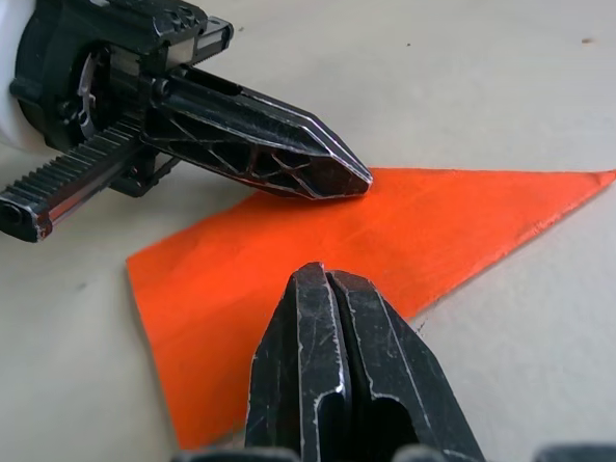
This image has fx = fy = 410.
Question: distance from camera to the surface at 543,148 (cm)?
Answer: 14.1

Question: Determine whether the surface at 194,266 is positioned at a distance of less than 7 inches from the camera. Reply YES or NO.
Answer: YES.

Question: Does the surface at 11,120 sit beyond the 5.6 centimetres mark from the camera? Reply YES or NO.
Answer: YES.

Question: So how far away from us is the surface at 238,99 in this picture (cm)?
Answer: 12.9

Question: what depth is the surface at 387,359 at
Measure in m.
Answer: 0.063

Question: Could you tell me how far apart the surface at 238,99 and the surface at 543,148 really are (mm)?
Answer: 105

